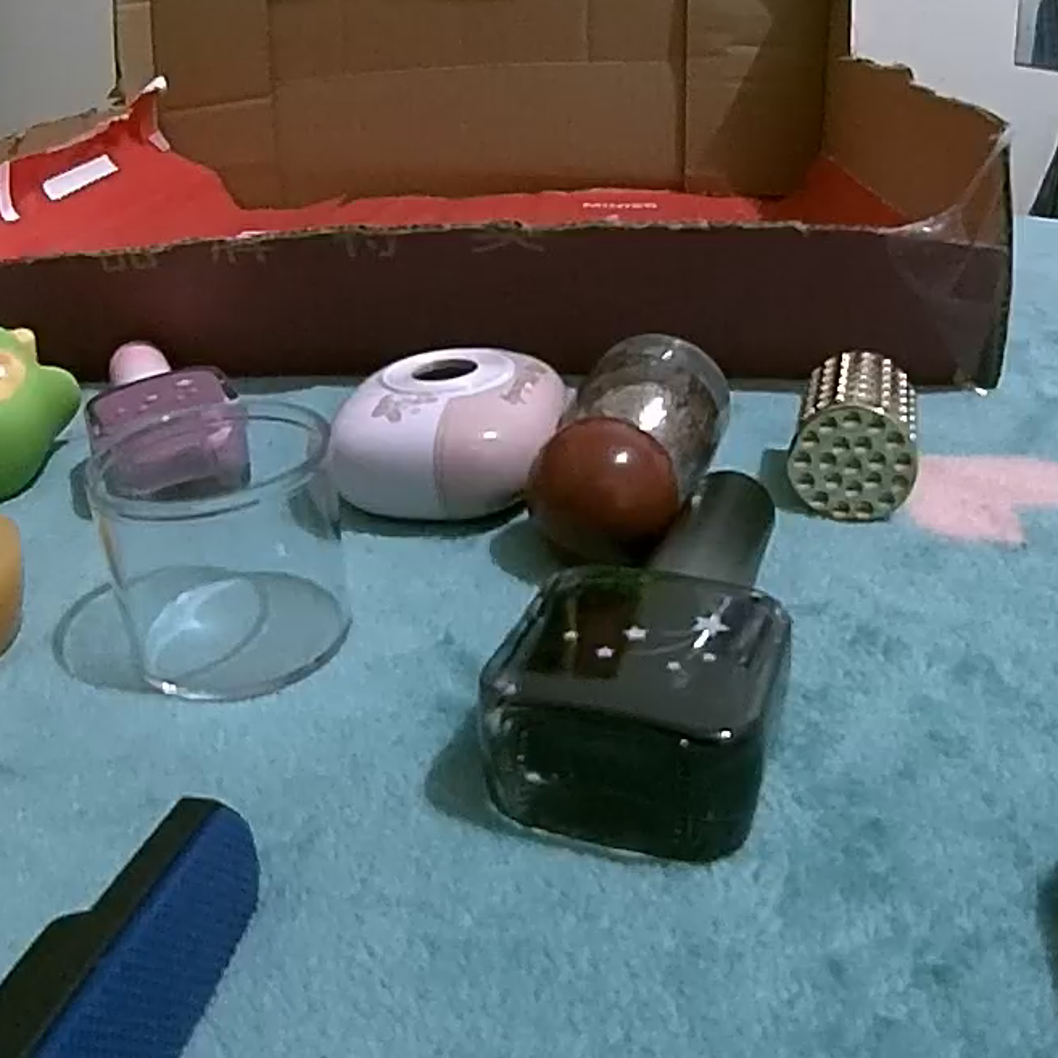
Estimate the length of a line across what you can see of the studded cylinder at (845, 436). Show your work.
True size ≈ 2.4 cm
Edges: (793, 436), (917, 436)
Size in the image = 917 − 793 = 124 px
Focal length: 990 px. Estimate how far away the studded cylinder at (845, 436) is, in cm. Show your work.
Distance from the camera = focal length × true size ÷ size in the image = 990 × 2.4 ÷ 124 = 19.2 cm
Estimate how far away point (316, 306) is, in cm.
23.2
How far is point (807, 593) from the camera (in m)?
0.164
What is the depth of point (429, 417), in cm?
17.4
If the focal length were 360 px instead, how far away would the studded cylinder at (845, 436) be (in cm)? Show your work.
Distance from the camera = focal length × true size ÷ size in the image = 360 × 2.4 ÷ 124 = 7.0 cm
